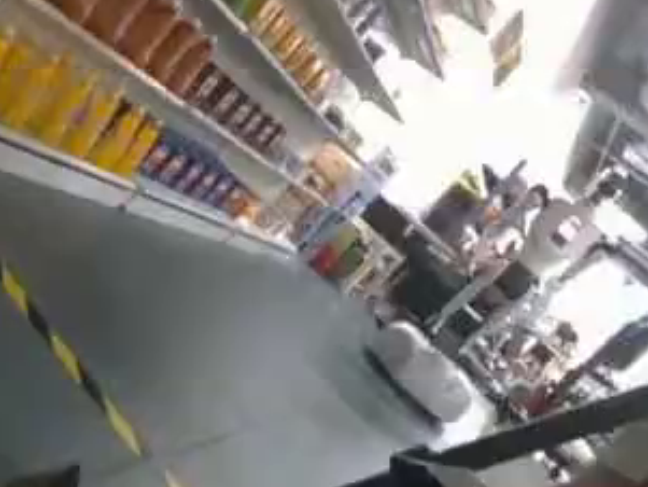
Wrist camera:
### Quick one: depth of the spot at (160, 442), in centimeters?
Roughly 132.4 cm from the viewpoint.

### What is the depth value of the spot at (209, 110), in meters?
About 2.636 m from the camera.

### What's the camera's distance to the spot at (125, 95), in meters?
Approximately 2.179 m.

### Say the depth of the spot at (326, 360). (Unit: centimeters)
319.0 cm or so.

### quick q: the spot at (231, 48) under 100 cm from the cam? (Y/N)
N.

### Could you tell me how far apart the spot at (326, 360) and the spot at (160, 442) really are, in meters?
Somewhere around 1.897 m.

